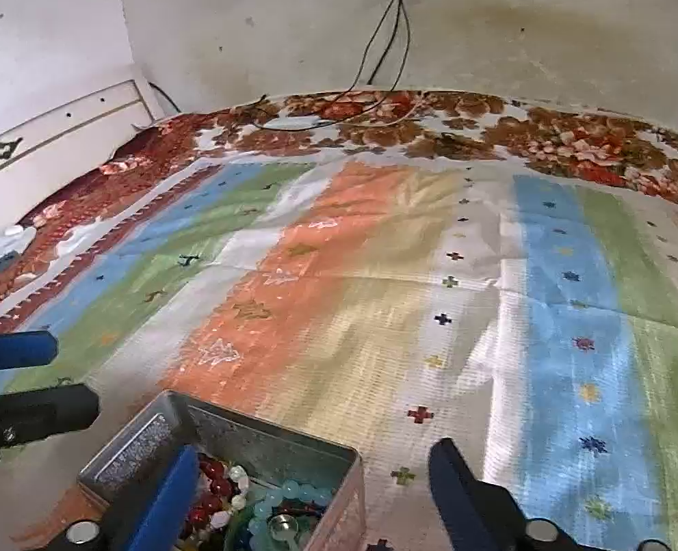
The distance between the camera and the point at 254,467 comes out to 24.4 cm.
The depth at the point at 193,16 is 111.3 cm.
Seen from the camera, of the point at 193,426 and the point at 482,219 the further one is the point at 482,219.
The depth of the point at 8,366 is 16.1 cm.
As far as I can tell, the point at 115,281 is 51.8 cm from the camera.
